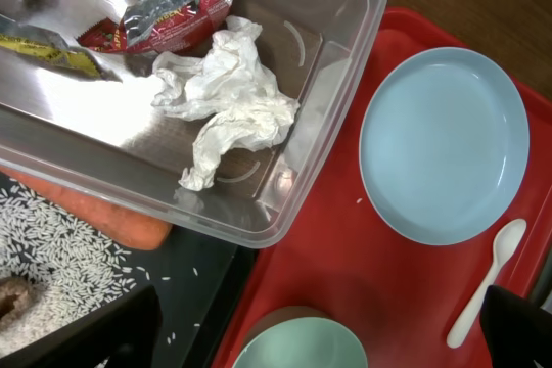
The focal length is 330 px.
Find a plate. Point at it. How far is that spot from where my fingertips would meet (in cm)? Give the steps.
Where the fingertips would meet: at (320, 302), depth ≈ 9.5 cm
Plate: at (443, 143), depth ≈ 33.0 cm
Ahead = object depth − fingertip depth = 33.0 − 9.5 = 23.5 cm
Right of the fingertips ≈ 12.0 cm
Down from the fingertips ≈ -7.5 cm
Total distance = √(ahead² + right² + down²) = √(23.5² + 12.0² + (-7.5)²) = 27.4 cm
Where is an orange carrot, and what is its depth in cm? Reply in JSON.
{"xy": [97, 210], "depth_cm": 22.5}
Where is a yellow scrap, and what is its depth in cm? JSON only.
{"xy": [38, 45], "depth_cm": 19.3}
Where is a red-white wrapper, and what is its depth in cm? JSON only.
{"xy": [150, 15], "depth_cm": 20.6}
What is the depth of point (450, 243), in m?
0.325
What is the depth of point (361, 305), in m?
0.329
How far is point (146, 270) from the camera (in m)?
0.269
